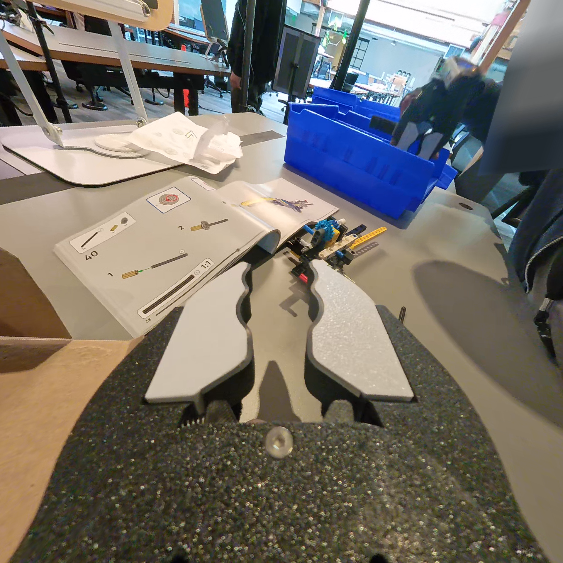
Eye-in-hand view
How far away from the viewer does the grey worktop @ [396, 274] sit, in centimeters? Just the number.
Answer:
31.0
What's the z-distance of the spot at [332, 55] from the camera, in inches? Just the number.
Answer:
181.8
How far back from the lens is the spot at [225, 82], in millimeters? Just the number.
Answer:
3464
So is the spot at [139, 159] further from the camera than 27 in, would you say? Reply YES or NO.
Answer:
NO
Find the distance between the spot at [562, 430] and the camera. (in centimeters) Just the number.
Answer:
20.1
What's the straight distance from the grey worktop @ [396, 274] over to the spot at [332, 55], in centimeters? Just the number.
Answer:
621.6
